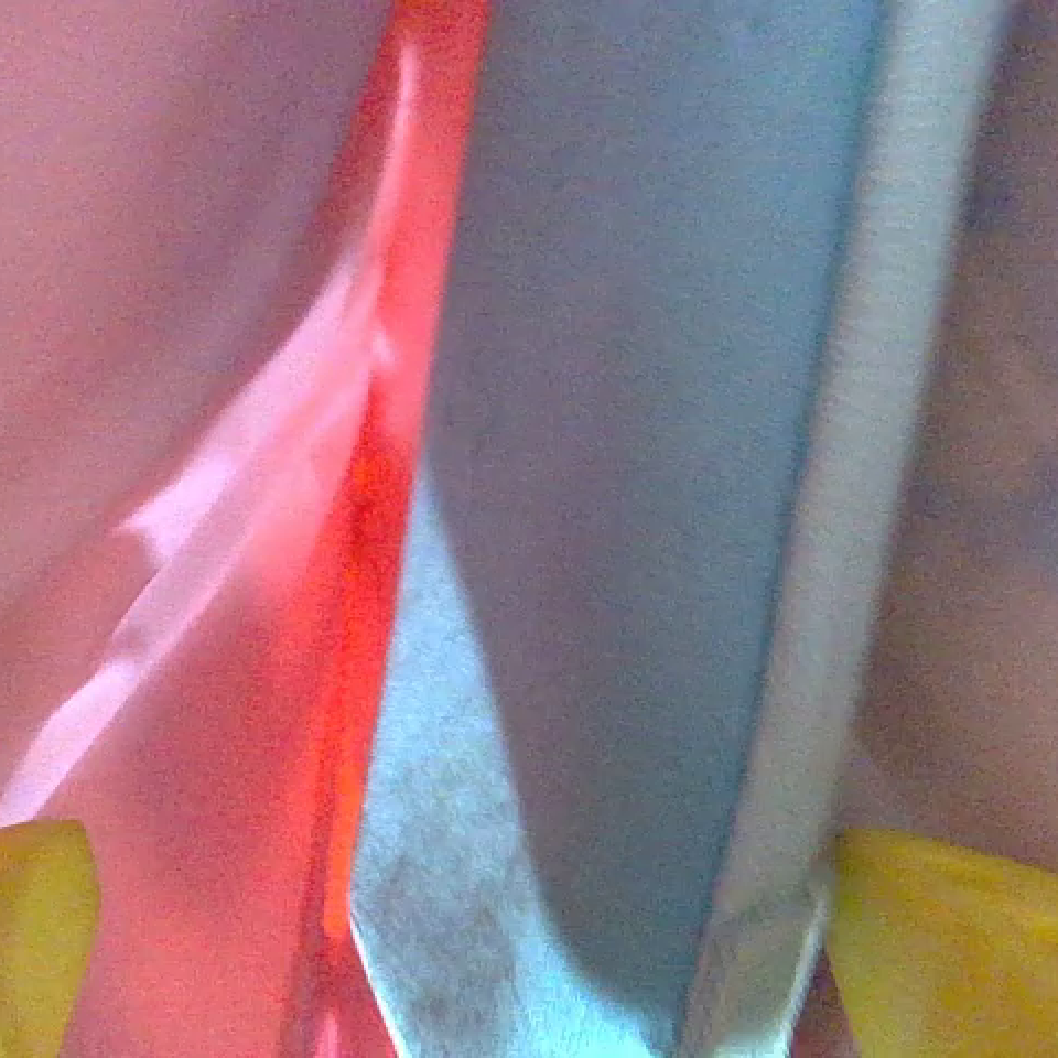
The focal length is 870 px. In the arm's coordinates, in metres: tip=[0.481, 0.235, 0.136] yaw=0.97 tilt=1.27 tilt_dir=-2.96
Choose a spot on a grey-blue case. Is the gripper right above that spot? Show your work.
Grey-blue case: pixel (635, 444)
Spot straight below the gripper: (608, 868)
Offset right in the image ≈ 0.022 m
Offset up in the image ≈ 0.043 m
Image right, in the arm's axes = (cos(yaw), sin(yaw)) = (cos(0.97), sin(0.97)) = (0.565, 0.825)
Image up, in the arm's axes = (-sin(yaw), cos(yaw)) = (-0.825, 0.565)
Move = offset right × image right + offset up × image up = 0.022 × (0.565, 0.825) + 0.043 × (-0.825, 0.565) = (-0.023, 0.042) m
New position = tip + move = (0.481, 0.235) + (-0.023, 0.042) = (0.458, 0.277) m
Distance to move = √((-0.023)² + 0.042²) = 0.048 m
Lined up (within 0.02 m)? 0.048 ≥ 0.02, so no
